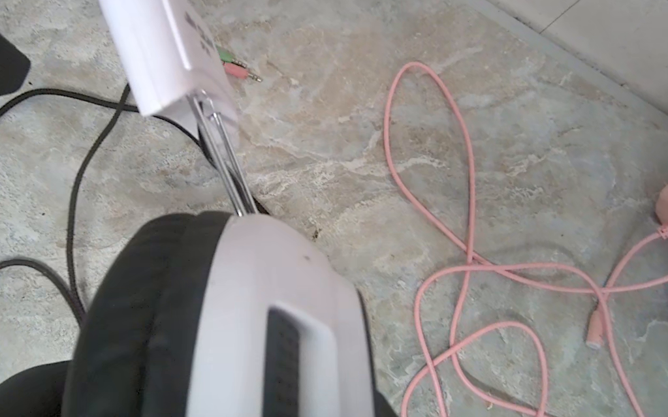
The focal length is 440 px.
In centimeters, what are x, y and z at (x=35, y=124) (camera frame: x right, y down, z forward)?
(-24.2, -6.2, 31.6)

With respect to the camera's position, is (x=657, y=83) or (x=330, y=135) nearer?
(x=330, y=135)

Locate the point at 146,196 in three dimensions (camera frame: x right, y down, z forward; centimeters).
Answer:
(-15.1, -0.8, 33.2)

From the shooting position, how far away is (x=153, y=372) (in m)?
0.062

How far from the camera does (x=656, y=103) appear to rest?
20.09 inches

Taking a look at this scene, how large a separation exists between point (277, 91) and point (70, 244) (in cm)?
20.5

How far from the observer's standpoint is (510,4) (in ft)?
1.584

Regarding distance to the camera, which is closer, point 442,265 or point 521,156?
point 442,265

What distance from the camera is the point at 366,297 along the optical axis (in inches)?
14.55

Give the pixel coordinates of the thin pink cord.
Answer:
(496, 274)

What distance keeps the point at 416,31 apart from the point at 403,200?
6.23 inches

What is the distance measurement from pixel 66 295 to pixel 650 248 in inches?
19.49

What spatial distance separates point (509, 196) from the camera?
0.424 meters

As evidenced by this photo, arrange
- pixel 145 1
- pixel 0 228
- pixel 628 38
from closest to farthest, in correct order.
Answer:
pixel 145 1, pixel 0 228, pixel 628 38

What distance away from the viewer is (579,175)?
449mm

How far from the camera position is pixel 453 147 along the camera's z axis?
41.9 centimetres

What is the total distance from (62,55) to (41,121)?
0.189 feet

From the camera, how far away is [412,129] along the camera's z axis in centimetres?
41.0
